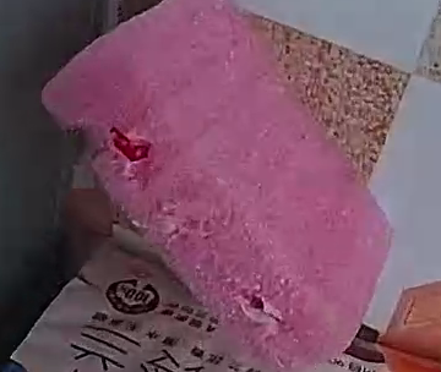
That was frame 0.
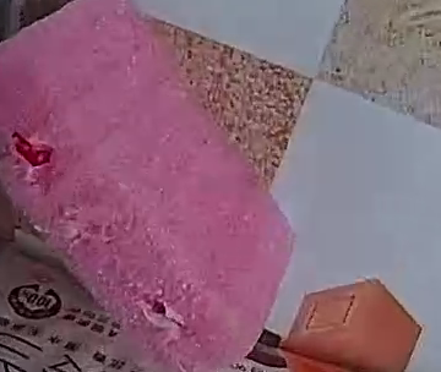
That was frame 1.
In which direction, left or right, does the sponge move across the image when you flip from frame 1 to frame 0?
right
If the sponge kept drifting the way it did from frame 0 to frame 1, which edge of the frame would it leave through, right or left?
left
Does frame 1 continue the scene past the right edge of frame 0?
yes
